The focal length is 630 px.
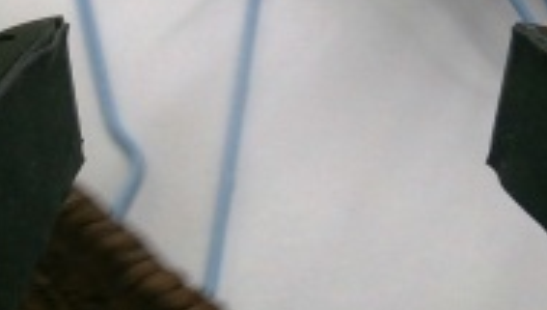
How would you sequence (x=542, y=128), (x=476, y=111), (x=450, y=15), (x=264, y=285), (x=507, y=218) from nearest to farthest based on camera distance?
(x=542, y=128), (x=264, y=285), (x=507, y=218), (x=476, y=111), (x=450, y=15)

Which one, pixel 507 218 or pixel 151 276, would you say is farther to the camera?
pixel 507 218

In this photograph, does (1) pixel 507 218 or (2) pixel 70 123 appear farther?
(1) pixel 507 218

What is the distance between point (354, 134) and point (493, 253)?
0.071 meters

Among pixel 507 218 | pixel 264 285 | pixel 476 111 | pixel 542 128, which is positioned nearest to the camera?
pixel 542 128

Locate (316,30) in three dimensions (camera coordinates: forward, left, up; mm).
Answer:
(287, -20, 57)

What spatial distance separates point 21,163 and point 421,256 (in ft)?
0.611

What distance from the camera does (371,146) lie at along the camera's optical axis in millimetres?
264

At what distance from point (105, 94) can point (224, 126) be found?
0.051 meters

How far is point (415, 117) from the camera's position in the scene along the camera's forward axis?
0.896ft

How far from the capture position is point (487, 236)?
0.253 metres

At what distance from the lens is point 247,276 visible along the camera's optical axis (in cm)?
23.3

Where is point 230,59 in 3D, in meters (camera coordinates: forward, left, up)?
(0.274, 0.019, 0.042)

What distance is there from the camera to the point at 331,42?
0.285 m

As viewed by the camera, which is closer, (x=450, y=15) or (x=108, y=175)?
(x=108, y=175)

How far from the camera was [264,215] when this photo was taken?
244 millimetres

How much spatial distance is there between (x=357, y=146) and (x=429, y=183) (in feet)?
0.108

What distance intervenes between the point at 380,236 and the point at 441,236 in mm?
25

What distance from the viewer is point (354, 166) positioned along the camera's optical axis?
25.9 cm

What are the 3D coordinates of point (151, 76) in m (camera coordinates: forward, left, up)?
(0.265, 0.052, 0.034)

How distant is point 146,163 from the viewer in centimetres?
24.7

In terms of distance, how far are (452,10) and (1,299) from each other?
0.876ft

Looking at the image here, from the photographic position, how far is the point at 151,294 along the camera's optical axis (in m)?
0.107
